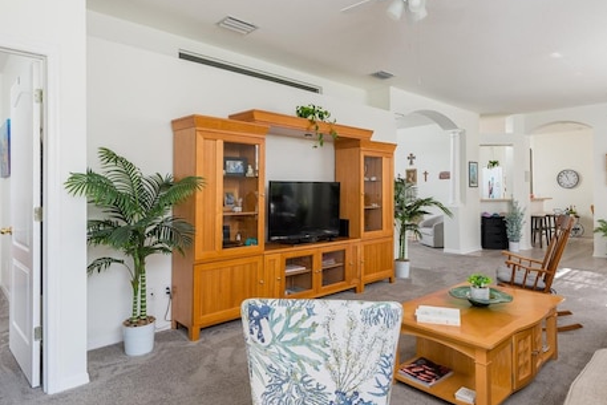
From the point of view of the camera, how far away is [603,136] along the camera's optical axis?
6.80 meters

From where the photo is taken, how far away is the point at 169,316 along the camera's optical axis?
3640mm

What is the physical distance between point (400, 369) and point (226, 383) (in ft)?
3.78

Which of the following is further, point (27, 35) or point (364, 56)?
point (364, 56)

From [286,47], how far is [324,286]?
9.08ft

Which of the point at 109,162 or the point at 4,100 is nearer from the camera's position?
the point at 109,162

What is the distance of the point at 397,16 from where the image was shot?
2672 mm

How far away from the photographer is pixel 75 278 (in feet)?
8.62

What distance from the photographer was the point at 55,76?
2.51 m

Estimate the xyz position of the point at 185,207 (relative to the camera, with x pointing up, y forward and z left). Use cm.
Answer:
(-4, 343, 102)

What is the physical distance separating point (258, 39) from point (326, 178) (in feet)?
6.10

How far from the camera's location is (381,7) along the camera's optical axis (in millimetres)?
3297

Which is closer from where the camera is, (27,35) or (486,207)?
(27,35)

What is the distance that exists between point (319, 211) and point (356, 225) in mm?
567

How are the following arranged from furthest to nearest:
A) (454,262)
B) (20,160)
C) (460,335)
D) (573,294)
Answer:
(454,262), (573,294), (20,160), (460,335)

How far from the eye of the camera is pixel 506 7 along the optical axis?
3197mm

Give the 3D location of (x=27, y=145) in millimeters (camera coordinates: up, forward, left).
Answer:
(405, 2814, 1923)

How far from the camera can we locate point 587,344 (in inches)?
119

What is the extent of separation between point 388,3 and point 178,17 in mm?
1991

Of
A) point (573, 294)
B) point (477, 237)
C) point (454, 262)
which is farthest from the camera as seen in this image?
point (477, 237)

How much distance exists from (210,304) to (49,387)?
1.19m

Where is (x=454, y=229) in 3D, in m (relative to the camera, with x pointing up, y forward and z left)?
(-0.52, 7.37, -3.00)

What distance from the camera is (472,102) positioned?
6816 mm
